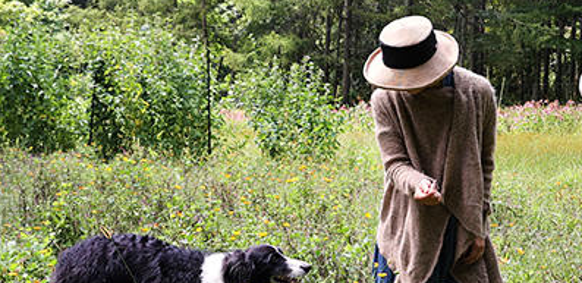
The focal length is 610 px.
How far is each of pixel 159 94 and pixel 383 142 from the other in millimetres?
6759

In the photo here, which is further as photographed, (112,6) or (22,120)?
(112,6)

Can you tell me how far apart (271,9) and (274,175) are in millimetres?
17463

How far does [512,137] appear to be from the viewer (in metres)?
12.1

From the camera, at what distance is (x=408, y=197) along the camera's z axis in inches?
107

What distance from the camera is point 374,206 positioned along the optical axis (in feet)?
18.0

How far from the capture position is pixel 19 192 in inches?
221

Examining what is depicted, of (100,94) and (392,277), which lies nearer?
(392,277)

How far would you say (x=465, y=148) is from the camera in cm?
258

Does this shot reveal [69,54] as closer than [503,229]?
No

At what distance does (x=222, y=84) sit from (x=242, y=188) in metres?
4.22

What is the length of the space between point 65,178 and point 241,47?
20.9 meters

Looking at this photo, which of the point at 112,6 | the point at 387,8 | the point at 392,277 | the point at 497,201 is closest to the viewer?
the point at 392,277

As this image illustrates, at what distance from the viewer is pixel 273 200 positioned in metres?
5.39

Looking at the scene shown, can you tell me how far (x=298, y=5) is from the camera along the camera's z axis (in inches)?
895

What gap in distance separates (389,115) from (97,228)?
286cm

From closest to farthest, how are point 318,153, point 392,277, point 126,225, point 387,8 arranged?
point 392,277
point 126,225
point 318,153
point 387,8

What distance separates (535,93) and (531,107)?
598 inches

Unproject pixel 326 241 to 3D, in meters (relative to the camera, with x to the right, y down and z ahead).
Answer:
(0.25, 0.71, 4.25)

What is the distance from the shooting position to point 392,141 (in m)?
2.72

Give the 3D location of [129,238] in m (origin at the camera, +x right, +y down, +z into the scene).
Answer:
(-0.87, 0.53, 3.30)

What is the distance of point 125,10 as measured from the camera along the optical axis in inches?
1101

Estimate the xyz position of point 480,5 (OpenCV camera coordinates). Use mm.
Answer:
(7479, -5363, 23853)
